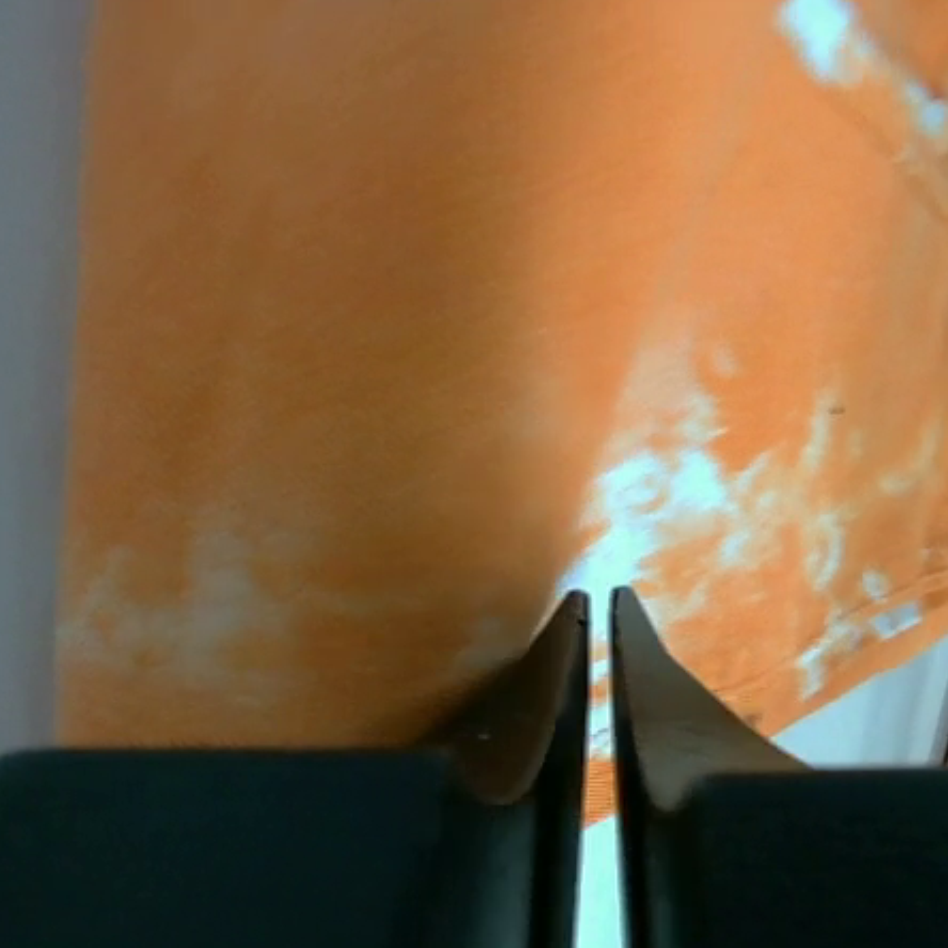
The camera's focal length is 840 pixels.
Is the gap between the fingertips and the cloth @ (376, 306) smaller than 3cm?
nope
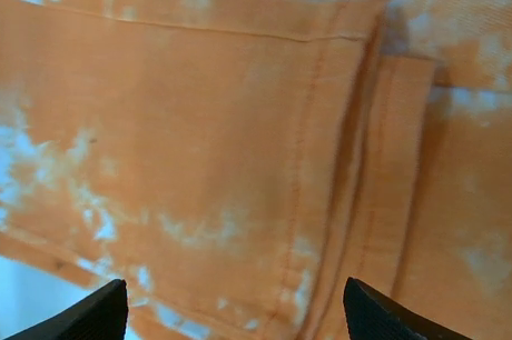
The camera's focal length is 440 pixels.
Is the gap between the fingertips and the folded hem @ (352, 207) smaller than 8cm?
yep
